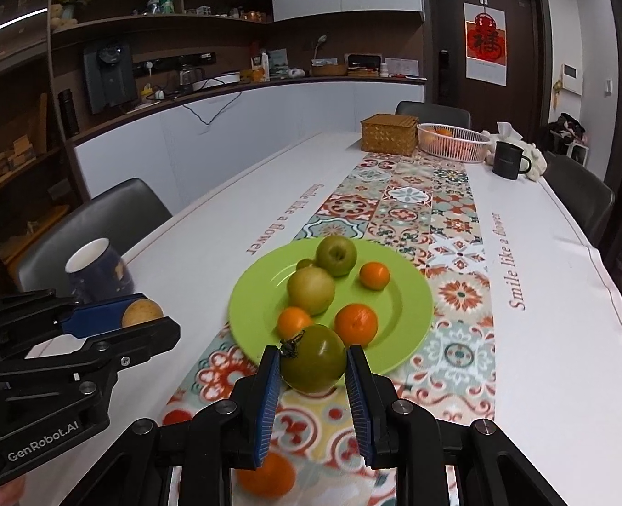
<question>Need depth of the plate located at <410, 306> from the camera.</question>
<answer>That's 27.9cm.</answer>
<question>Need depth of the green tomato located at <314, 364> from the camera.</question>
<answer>That's 9.9cm.</answer>
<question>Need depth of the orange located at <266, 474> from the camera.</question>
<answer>That's 13.8cm.</answer>
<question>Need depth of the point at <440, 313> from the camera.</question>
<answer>That's 28.7cm.</answer>
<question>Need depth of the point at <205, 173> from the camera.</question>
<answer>That's 123.5cm.</answer>
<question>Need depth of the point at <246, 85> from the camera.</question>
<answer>That's 134.1cm.</answer>
